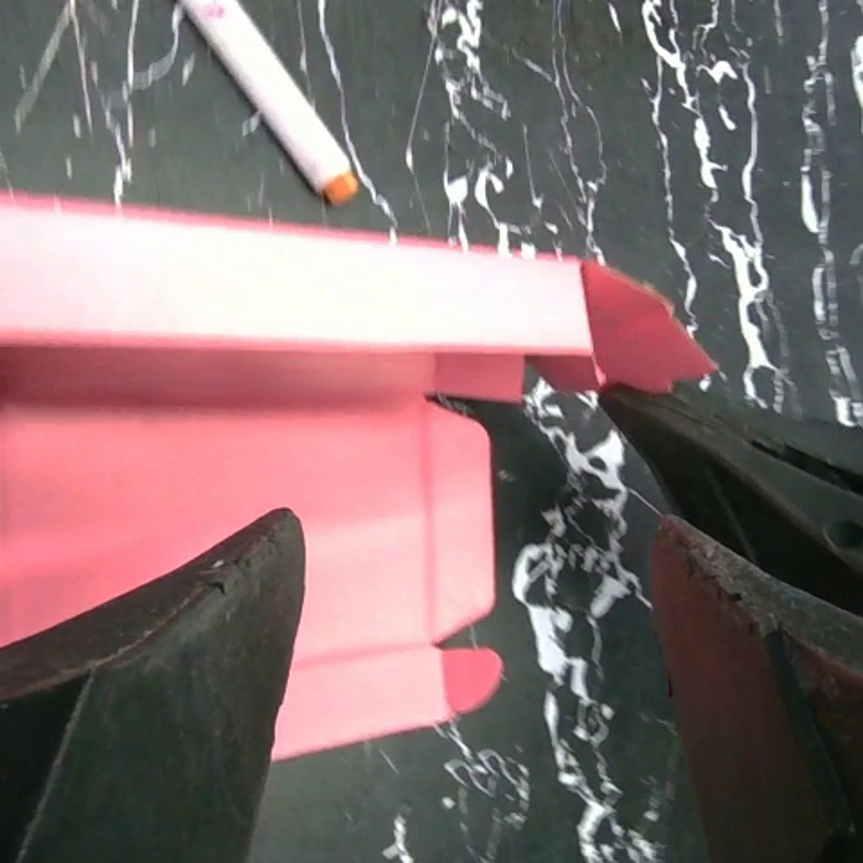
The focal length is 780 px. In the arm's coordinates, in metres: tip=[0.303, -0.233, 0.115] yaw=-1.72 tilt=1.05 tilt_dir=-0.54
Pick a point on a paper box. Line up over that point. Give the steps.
Paper box: at (173, 322)
Going straight down, the gripper lands at: (295, 512)
Error right in the image ≈ -0.050 m
Error up in the image ≈ 0.038 m
Image right, in the arm's axes = (cos(yaw), sin(yaw)) = (cos(-1.72), sin(-1.72)) = (-0.149, -0.989)
Image up, in the arm's axes = (-sin(yaw), cos(yaw)) = (0.989, -0.149)
Move = error right × image right + error up × image up = -0.050 × (-0.149, -0.989) + 0.038 × (0.989, -0.149) = (0.045, 0.044) m
Goal = tip + move = (0.303, -0.233) + (0.045, 0.044) = (0.348, -0.189) m
Distance to move = √(0.045² + 0.044²) = 0.063 m
Already lined up (within 0.02 m)? 0.063 ≥ 0.02, so no
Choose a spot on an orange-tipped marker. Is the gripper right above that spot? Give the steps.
Orange-tipped marker: at (284, 121)
Going straight down, the gripper lands at: (295, 512)
Error right in the image ≈ -0.008 m
Error up in the image ≈ 0.113 m
Image right, in the arm's axes = (cos(yaw), sin(yaw)) = (cos(-1.72), sin(-1.72)) = (-0.149, -0.989)
Image up, in the arm's axes = (-sin(yaw), cos(yaw)) = (0.989, -0.149)
Move = error right × image right + error up × image up = -0.008 × (-0.149, -0.989) + 0.113 × (0.989, -0.149) = (0.113, -0.009) m
Goal = tip + move = (0.303, -0.233) + (0.113, -0.009) = (0.416, -0.242) m
Distance to move = √(0.113² + (-0.009)²) = 0.113 m
Lined up (within 0.02 m)? 0.113 ≥ 0.02, so no
